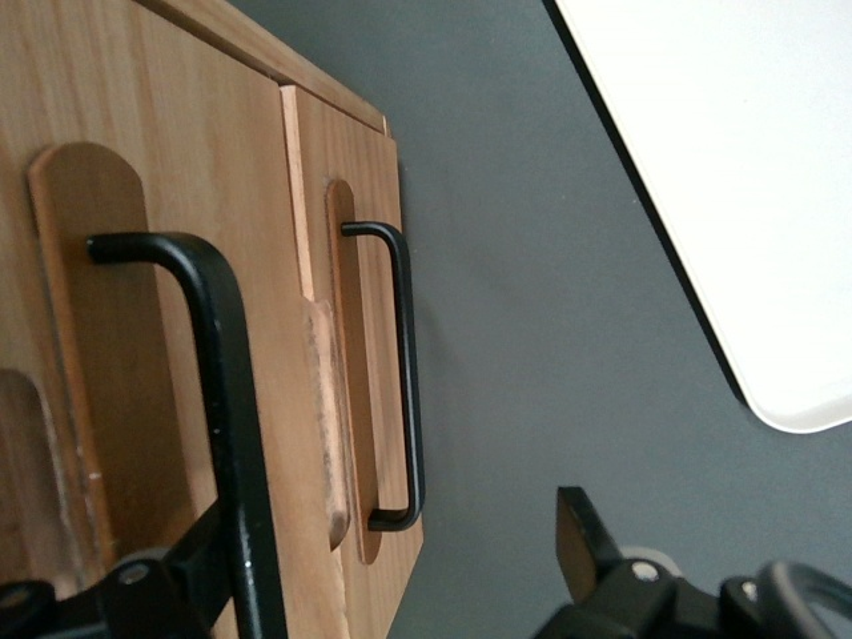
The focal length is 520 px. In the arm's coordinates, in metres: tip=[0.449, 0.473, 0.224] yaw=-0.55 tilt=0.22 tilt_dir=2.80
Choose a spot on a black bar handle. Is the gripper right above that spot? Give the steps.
Black bar handle: at (205, 278)
Where the gripper would land: (490, 334)
Offset right in the image ≈ -0.032 m
Offset up in the image ≈ 0.069 m
Image right, in the arm's axes = (cos(yaw), sin(yaw)) = (cos(-0.55), sin(-0.55)) = (0.853, -0.523)
Image up, in the arm's axes = (-sin(yaw), cos(yaw)) = (0.523, 0.853)
Move = offset right × image right + offset up × image up = -0.032 × (0.853, -0.523) + 0.069 × (0.523, 0.853) = (0.009, 0.076) m
New position = tip + move = (0.449, 0.473) + (0.009, 0.076) = (0.458, 0.549) m
Length of the move = √(0.009² + 0.076²) = 0.077 m
Lined up (within 0.02 m)? 0.077 ≥ 0.02, so no
